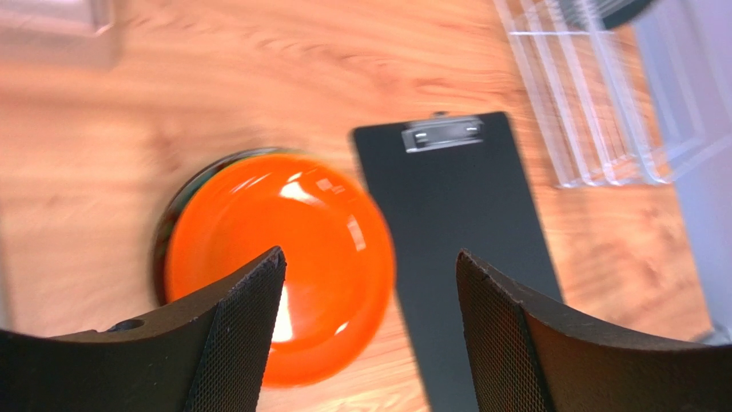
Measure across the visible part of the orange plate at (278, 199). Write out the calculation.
Physical size ≈ 15.2 cm
Edge pixels: (201, 188), (371, 338)
Size in pixels = √((371 - 201)² + (338 - 188)²) = 227 px
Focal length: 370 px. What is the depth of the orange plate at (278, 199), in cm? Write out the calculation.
Depth = focal length · physical size / size in pixels = 370 · 15.2 / 227 = 24.8 cm
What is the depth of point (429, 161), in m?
0.36
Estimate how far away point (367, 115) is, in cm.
33.5
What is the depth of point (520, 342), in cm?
8.3
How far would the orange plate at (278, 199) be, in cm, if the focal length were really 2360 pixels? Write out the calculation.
Depth = focal length · physical size / size in pixels = 2360 · 15.2 / 227 = 158.0 cm
